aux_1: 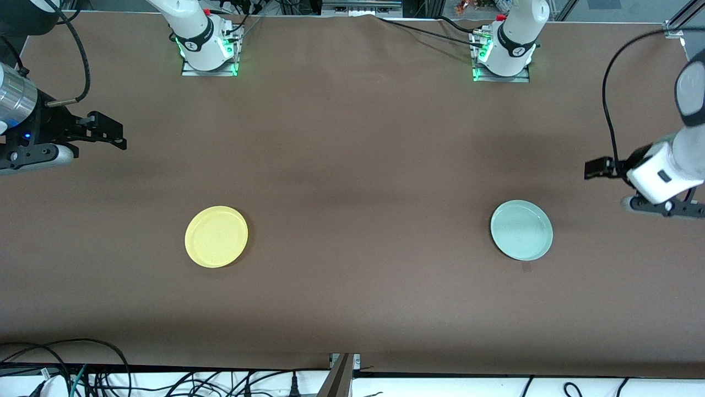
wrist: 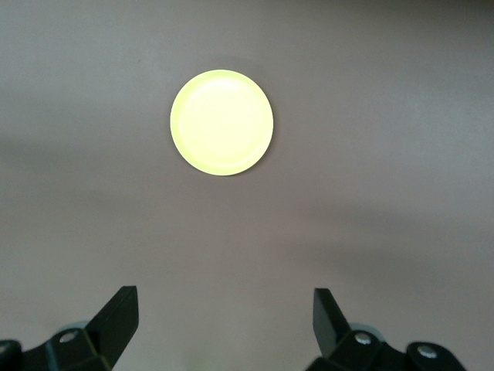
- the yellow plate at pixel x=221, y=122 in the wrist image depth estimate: 546 mm
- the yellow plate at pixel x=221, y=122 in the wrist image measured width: 188 mm
